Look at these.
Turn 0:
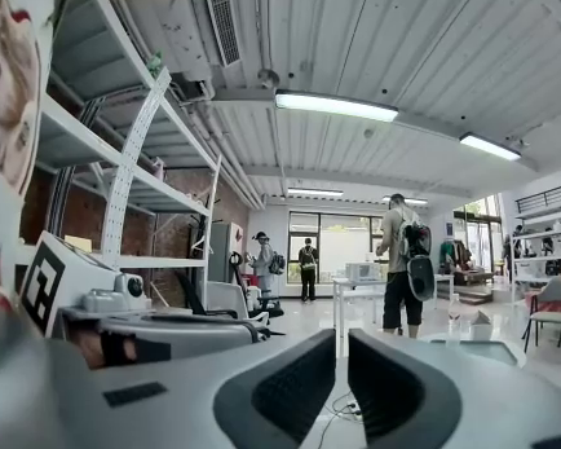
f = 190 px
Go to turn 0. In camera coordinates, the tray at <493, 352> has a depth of 0.36 m.
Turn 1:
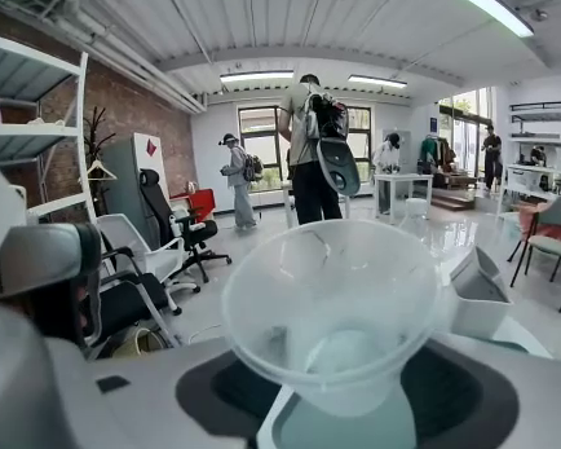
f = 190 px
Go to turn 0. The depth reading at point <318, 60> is 1.55 m.
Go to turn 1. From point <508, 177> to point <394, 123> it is 3.51 m.
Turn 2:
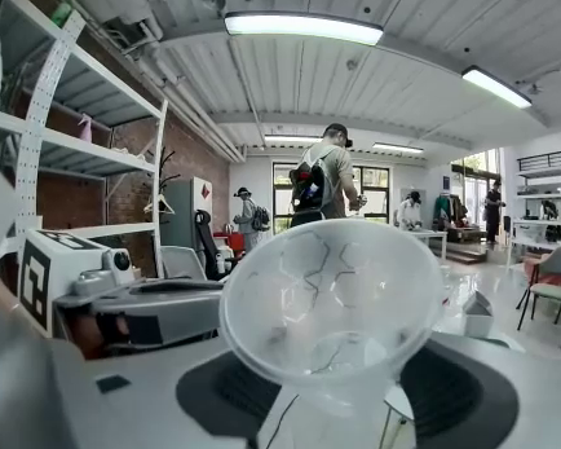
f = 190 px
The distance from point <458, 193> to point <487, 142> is 2.03 m.
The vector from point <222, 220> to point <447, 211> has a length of 6.22 m.
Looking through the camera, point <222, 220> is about 4.92 m away.
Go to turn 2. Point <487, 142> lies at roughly 2.51 m from the camera.
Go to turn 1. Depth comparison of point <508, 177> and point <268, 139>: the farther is point <268, 139>.
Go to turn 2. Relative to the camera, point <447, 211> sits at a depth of 4.27 m.
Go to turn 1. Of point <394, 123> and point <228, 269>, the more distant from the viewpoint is point <394, 123>.
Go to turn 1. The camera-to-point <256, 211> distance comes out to 4.89 m.
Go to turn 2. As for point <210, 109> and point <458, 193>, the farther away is point <458, 193>.
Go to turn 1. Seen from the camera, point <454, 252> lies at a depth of 1.52 m.
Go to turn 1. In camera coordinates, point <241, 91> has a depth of 4.24 m.
